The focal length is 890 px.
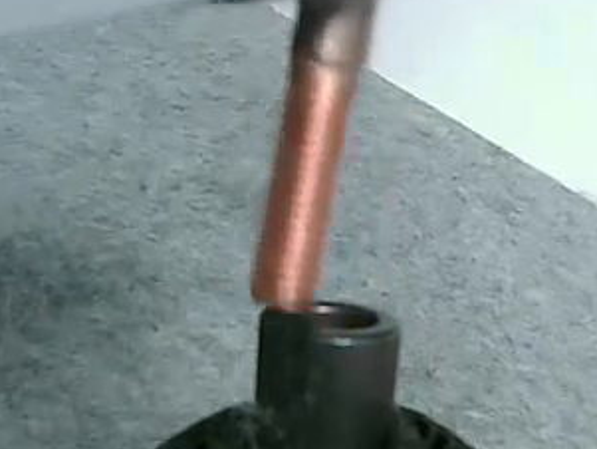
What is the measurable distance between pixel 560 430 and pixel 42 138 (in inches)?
9.65

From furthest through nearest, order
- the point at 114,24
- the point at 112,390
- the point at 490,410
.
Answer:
1. the point at 114,24
2. the point at 490,410
3. the point at 112,390

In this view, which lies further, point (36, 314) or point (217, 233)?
point (217, 233)

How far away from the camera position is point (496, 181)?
47.5 centimetres

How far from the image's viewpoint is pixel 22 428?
262 mm

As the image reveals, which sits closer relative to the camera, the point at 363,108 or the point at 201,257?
the point at 201,257

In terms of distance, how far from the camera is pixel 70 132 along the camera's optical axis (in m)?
0.405

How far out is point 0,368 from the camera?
279 millimetres

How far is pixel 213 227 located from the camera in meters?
0.371

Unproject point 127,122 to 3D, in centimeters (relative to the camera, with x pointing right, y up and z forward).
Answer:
(-7.9, 4.7, 42.5)

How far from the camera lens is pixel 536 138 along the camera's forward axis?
49.8 cm

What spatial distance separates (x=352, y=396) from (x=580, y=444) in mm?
228

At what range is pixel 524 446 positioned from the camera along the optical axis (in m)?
0.307

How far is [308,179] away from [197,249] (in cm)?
24.4

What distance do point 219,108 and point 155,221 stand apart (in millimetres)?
114

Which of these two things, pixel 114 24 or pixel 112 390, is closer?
pixel 112 390

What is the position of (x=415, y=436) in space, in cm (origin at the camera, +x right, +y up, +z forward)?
(1.6, -2.9, 12.0)

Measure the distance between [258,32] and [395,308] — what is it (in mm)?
260

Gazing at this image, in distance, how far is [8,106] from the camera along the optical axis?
1.348ft

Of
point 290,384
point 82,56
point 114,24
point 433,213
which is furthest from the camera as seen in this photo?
point 114,24

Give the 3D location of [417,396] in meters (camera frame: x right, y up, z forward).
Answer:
(0.042, -0.061, 0.314)

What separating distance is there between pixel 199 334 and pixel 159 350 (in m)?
0.017

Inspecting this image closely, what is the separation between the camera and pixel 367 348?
0.382 ft
